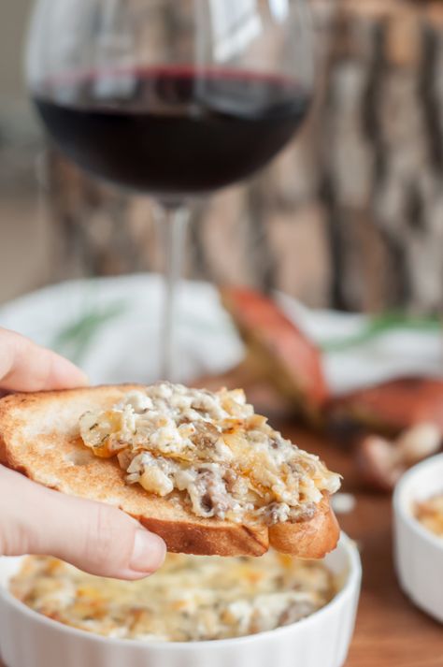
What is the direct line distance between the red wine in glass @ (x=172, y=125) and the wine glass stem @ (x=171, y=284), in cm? 7.3 cm.
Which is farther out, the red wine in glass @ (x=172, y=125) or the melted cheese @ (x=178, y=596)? The red wine in glass.
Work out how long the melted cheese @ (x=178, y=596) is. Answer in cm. 9.1 cm.
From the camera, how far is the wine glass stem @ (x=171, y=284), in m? 0.626 m.
